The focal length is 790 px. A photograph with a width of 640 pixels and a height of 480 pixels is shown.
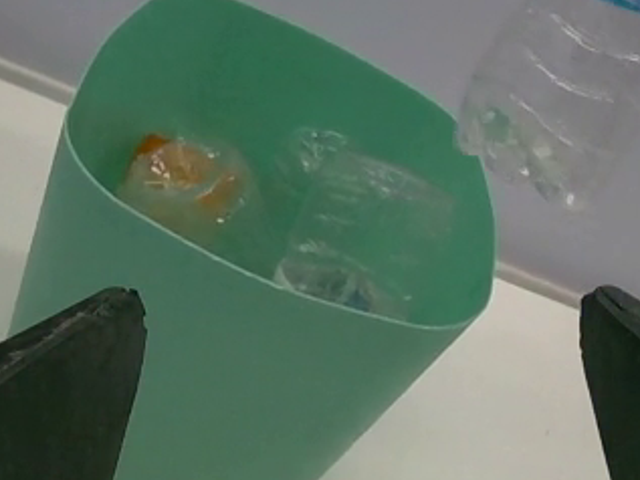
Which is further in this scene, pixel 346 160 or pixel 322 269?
pixel 346 160

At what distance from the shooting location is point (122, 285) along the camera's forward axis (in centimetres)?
31.8

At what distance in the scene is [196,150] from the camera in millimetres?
464

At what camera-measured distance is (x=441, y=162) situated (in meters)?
0.463

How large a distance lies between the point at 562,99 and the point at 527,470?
45.4cm

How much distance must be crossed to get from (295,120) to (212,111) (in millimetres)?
51

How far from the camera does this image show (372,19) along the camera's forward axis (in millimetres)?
710

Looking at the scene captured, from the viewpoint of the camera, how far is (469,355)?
0.735 meters

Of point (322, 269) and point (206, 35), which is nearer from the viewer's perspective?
point (322, 269)

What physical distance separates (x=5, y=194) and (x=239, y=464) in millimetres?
348

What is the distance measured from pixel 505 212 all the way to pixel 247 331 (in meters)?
0.579

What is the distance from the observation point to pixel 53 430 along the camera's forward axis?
11.5cm

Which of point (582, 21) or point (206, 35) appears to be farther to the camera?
point (206, 35)

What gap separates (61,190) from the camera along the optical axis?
0.320 meters

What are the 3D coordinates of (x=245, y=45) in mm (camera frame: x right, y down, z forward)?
(-43, -115, 467)

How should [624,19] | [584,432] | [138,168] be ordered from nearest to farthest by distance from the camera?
[624,19] < [138,168] < [584,432]

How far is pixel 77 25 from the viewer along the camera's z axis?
2.419ft

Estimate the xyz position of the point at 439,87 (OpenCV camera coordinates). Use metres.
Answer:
(0.115, -0.147, 0.751)

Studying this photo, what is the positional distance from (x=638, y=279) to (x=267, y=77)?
23.67 inches

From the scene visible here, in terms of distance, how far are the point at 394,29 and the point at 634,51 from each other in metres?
0.460

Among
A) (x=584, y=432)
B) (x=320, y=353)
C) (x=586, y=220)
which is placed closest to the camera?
(x=320, y=353)

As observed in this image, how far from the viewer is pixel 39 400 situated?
0.111 meters

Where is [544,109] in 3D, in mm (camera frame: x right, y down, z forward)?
(85, -49, 291)
